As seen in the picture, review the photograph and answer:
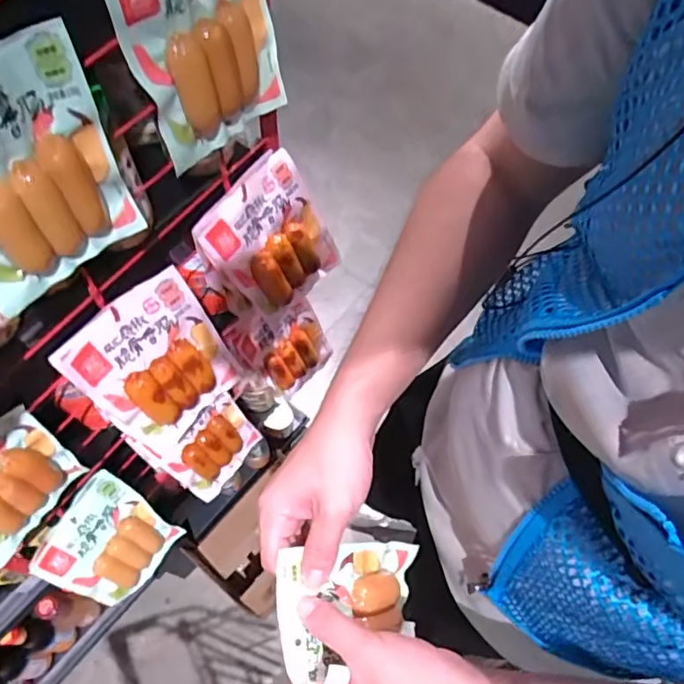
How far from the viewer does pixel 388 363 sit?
0.392 metres

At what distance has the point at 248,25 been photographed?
438 mm

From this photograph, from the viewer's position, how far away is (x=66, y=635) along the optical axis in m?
0.997

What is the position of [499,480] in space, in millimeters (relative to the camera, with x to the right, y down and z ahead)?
(103, 93, 345)

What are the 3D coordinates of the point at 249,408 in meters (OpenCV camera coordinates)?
(-0.182, 0.134, 1.037)

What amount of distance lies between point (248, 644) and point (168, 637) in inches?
7.44

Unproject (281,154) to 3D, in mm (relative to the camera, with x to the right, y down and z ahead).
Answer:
(-61, -181, 563)

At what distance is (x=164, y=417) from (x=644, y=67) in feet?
1.466

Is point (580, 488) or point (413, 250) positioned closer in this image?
point (580, 488)

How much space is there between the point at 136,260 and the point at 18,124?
16.9 cm

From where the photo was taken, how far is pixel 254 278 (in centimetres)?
57.3

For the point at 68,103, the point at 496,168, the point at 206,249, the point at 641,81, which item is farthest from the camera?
the point at 206,249

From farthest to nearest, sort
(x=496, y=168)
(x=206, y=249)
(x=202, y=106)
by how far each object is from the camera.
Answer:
(x=206, y=249), (x=202, y=106), (x=496, y=168)

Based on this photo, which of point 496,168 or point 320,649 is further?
point 496,168

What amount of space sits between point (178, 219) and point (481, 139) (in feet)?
0.895

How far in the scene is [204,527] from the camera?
1.153 m

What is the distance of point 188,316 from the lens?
0.509 meters

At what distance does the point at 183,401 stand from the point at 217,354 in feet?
0.186

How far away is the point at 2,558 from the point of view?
19.03 inches

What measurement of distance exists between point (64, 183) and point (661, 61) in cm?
33.2

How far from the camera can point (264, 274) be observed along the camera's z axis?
0.577m

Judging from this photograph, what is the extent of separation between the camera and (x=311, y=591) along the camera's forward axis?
0.369 metres

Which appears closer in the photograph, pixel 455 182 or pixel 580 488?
pixel 580 488
